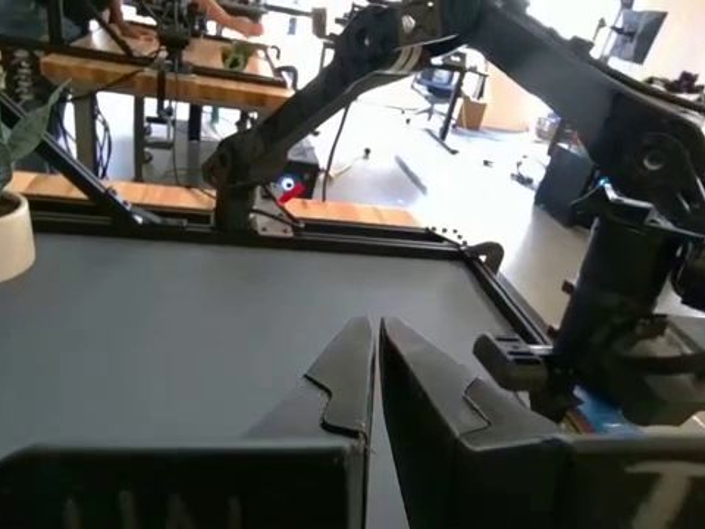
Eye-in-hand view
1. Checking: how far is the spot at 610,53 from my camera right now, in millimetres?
3638 mm, roughly.
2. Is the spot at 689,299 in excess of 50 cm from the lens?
no
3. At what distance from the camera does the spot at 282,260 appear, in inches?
The spot at 282,260 sits about 25.2 in away.
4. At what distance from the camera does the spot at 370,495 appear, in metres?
Its depth is about 0.369 m.
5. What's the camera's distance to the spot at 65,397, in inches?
About 15.1 in from the camera.
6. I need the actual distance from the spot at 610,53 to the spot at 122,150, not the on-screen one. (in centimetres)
Just about 353.2 cm.
